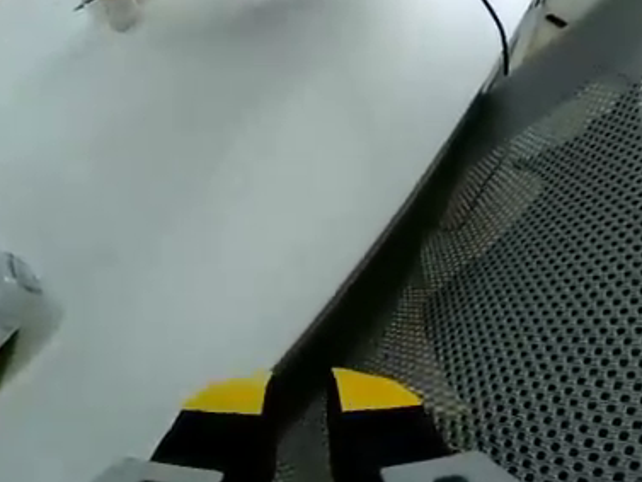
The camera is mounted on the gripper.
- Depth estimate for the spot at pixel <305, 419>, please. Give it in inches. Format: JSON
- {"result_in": 5.4}
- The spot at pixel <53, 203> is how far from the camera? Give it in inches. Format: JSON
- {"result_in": 7.0}
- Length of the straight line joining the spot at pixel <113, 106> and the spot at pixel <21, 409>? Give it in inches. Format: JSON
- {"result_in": 8.2}
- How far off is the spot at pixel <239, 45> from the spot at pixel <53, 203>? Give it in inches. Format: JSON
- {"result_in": 6.9}
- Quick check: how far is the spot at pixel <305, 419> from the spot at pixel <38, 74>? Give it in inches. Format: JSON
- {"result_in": 15.1}
